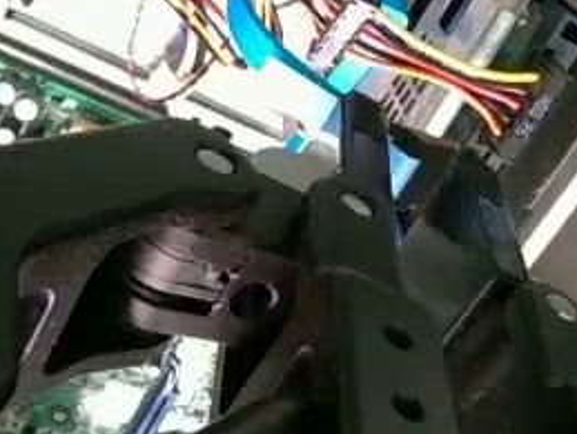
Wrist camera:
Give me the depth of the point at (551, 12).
19.9 centimetres
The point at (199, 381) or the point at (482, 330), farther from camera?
the point at (199, 381)
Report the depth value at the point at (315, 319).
9.9 centimetres
